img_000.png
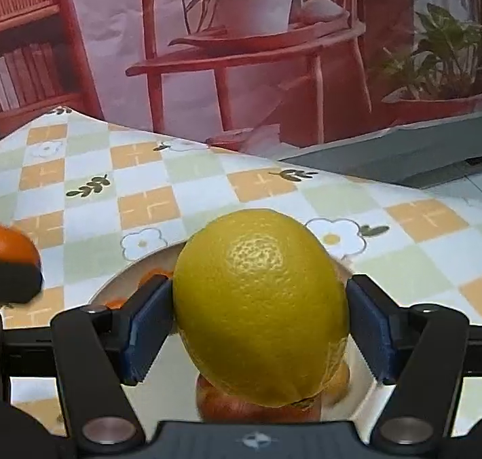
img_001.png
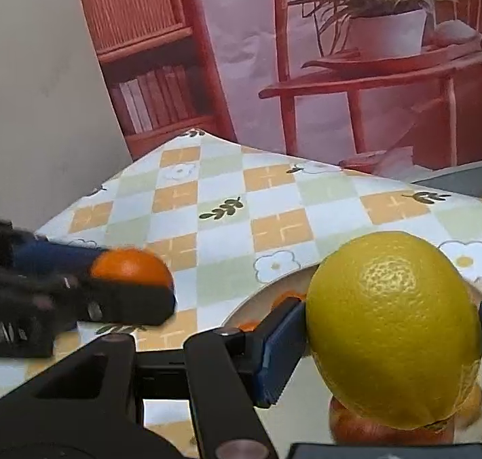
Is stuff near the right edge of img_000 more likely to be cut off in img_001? Yes.
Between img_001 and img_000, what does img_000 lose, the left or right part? Left.
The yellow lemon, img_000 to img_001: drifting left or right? Right.
